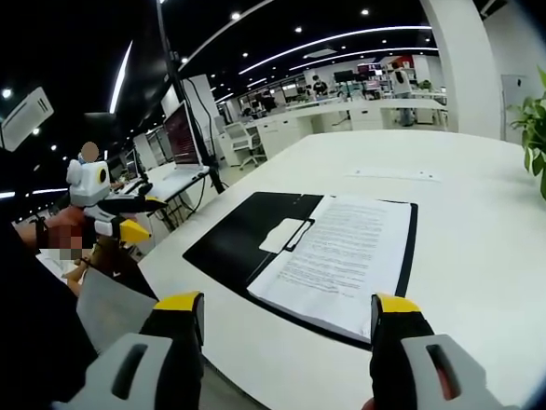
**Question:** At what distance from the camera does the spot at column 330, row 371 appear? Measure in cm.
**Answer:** 16.0 cm

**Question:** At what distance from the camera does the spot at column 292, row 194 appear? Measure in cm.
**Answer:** 56.6 cm

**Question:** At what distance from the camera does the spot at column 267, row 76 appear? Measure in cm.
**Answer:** 506.0 cm

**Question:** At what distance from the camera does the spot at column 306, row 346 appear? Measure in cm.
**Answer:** 20.1 cm

